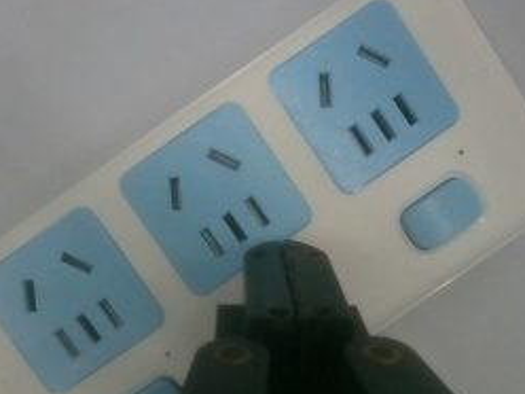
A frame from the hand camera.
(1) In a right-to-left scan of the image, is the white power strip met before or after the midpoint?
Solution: before
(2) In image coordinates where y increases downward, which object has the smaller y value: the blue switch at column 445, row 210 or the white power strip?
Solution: the white power strip
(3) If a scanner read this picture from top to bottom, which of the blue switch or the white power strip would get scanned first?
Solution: the white power strip
